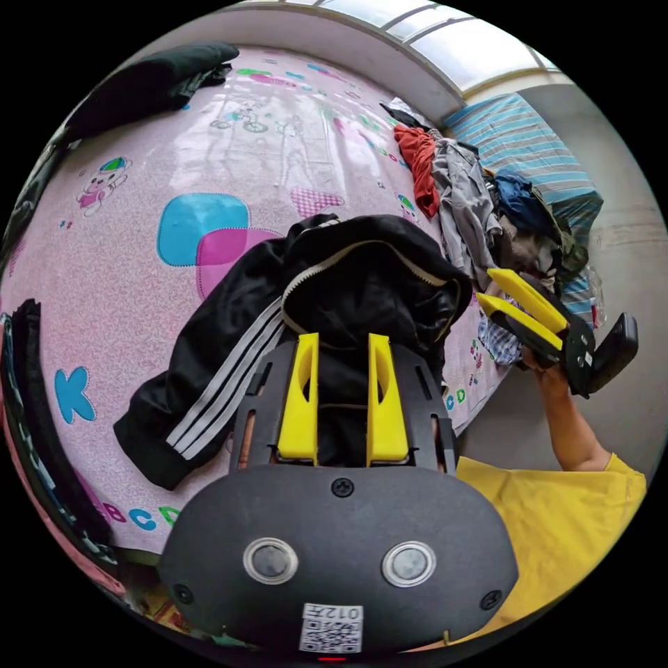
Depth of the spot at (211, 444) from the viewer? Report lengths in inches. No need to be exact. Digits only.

7

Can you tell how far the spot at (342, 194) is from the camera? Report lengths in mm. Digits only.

327

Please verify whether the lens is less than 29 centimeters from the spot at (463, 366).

nope

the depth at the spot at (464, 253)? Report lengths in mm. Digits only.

535

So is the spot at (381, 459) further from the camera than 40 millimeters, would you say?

yep

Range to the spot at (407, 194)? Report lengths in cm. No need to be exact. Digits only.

45

